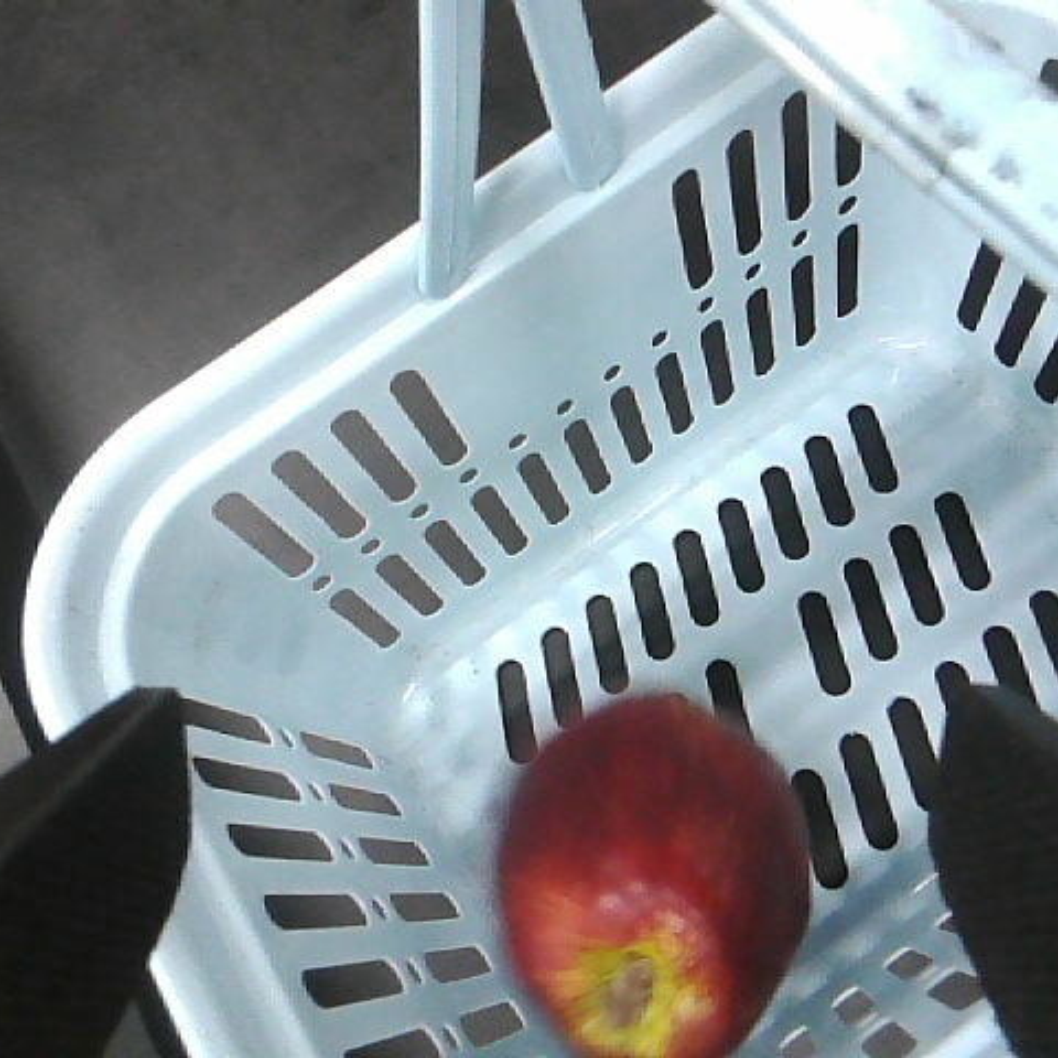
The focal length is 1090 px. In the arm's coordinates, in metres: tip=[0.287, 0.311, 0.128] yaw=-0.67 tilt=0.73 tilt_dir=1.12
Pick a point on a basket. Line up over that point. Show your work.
Basket: at (792, 428)
Where the gripper would land: (672, 830)
Gap right in the picture: about 0.036 m
Gap up in the picture: about 0.133 m
Picture right, in the arm's axes = (cos(yaw), sin(yaw)) = (cos(-0.67), sin(-0.67)) = (0.784, -0.621)
Picture up, in the arm's axes = (-sin(yaw), cos(yaw)) = (0.621, 0.784)
Move = gap right * picture right + gap up * picture up = 0.036 * (0.784, -0.621) + 0.133 * (0.621, 0.784) = (0.111, 0.082) m
Goal = tip + move = (0.287, 0.311) + (0.111, 0.082) = (0.398, 0.393) m
Length of the move = sqrt(0.111^2 + 0.082^2) = 0.138 m
Already lined up (within 0.02 m)? 0.138 >= 0.02, so no
